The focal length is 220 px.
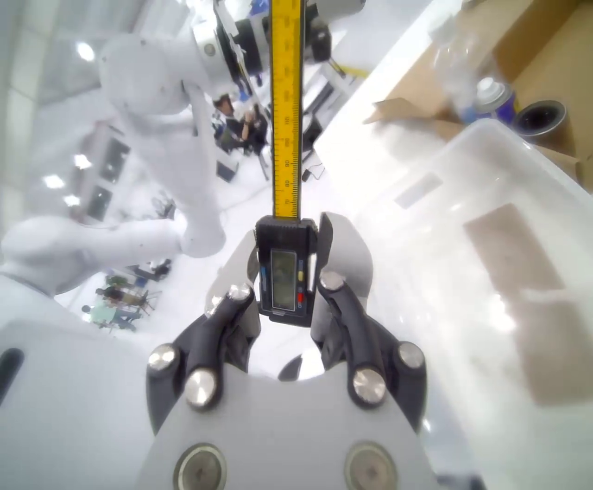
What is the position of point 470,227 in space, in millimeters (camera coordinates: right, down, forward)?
(243, -14, 295)

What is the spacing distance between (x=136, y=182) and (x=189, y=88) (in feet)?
17.094

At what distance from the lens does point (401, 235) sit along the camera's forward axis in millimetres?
380

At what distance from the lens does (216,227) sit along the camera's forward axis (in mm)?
468

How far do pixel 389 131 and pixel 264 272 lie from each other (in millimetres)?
547

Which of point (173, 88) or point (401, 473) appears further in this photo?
point (173, 88)

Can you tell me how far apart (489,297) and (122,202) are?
553.1 cm

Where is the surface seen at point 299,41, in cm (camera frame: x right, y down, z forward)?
(0.3, -8.7, 9.5)

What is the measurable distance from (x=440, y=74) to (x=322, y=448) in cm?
37.8

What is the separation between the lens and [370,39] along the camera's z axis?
2.869 meters

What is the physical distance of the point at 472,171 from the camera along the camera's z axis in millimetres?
307

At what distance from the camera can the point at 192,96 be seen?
26.9cm

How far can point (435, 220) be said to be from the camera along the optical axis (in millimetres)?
342

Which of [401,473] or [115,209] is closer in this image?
[401,473]

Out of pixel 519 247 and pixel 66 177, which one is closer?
pixel 519 247

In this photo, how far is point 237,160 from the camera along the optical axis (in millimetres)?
3806

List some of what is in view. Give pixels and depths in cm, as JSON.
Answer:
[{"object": "digital caliper", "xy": [284, 162], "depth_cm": 11.2}]

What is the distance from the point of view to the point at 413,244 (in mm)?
356
